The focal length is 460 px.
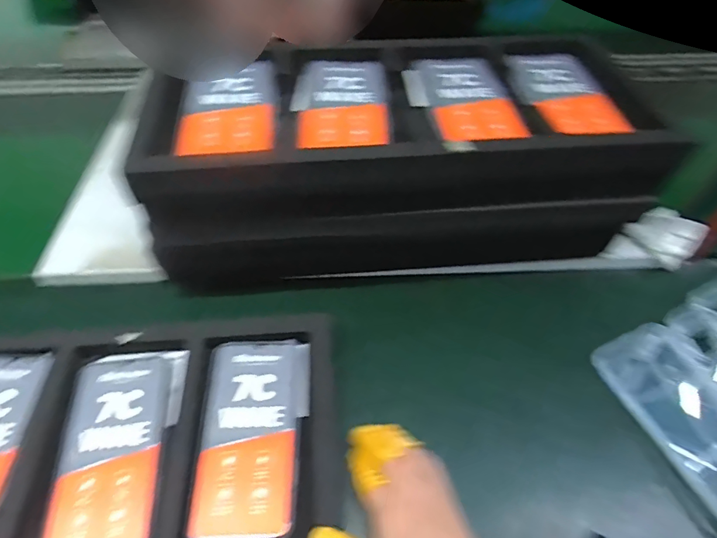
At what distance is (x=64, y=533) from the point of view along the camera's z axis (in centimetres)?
33.9

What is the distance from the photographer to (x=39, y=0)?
1.108m

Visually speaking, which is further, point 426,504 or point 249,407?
point 249,407

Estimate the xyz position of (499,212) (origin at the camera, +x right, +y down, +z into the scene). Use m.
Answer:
(0.132, -0.053, 0.432)

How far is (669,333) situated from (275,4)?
0.725 metres

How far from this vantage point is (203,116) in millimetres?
421

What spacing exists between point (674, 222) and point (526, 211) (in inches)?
8.57

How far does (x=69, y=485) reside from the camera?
359 millimetres

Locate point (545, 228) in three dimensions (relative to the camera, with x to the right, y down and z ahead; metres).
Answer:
(0.189, -0.040, 0.465)

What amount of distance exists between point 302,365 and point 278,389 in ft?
0.106

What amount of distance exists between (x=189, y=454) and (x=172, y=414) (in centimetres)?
3.9

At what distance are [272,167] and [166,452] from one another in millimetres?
245

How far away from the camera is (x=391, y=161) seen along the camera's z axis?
36.8 centimetres

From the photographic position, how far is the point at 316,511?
35.1 centimetres

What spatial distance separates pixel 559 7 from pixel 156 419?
48.48 inches

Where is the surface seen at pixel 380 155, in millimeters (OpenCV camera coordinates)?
(17, -90, 365)

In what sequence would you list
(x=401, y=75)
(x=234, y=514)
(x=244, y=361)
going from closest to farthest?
(x=234, y=514)
(x=244, y=361)
(x=401, y=75)

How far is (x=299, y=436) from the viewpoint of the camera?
0.392 metres

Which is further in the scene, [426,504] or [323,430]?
[323,430]

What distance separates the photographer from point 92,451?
1.231 feet

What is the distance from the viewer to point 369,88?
46.3 cm

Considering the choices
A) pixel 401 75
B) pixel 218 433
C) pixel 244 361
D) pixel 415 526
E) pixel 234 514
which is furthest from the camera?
pixel 401 75

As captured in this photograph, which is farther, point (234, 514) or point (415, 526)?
point (234, 514)
